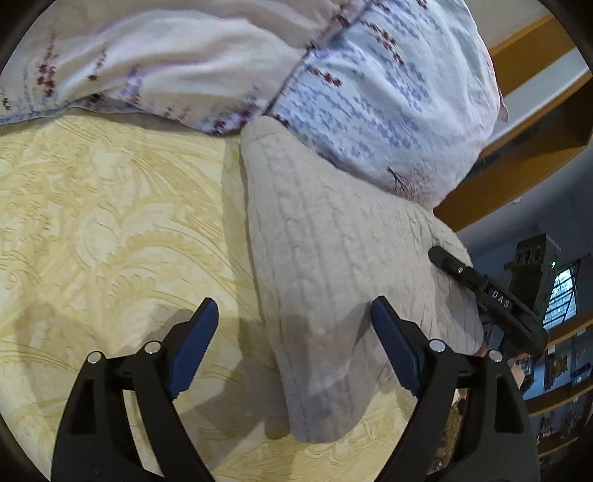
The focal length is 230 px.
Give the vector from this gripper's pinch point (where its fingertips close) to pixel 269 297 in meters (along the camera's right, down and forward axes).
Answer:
(-0.015, -0.002, 0.001)

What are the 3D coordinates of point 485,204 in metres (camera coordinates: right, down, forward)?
(1.317, -0.257, 1.157)

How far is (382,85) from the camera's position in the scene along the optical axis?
0.592ft

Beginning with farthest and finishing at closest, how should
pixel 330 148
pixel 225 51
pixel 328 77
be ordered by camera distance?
pixel 330 148
pixel 328 77
pixel 225 51

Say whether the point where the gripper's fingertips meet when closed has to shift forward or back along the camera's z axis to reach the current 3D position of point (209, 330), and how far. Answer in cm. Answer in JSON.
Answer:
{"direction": "back", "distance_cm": 3.5}

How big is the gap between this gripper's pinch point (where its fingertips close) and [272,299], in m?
0.013

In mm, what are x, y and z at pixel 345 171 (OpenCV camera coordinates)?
(58, -83, 254)

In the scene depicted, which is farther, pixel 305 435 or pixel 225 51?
pixel 225 51

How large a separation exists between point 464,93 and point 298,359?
36.2 cm

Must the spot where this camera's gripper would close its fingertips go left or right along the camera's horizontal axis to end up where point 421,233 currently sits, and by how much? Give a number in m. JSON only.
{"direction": "right", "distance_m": 0.124}

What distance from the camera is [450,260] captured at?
0.186 meters

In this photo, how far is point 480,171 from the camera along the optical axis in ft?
3.807

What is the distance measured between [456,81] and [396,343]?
1.044 feet

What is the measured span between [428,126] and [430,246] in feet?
0.488

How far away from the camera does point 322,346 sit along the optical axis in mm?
110

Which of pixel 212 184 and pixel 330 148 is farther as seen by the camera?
pixel 330 148

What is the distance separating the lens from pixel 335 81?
179 millimetres

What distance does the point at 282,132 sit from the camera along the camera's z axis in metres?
0.178

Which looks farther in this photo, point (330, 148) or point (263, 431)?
point (330, 148)

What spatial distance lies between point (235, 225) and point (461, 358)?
16.1cm

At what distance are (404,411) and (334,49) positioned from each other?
39.3 cm

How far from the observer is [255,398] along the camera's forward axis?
4.67 inches

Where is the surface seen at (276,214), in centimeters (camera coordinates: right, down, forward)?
(-1.2, -1.7, 14.2)

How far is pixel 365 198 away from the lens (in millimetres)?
170

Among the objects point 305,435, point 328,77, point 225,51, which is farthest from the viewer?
point 328,77

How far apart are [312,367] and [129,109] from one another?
233mm

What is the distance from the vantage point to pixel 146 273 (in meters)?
0.114
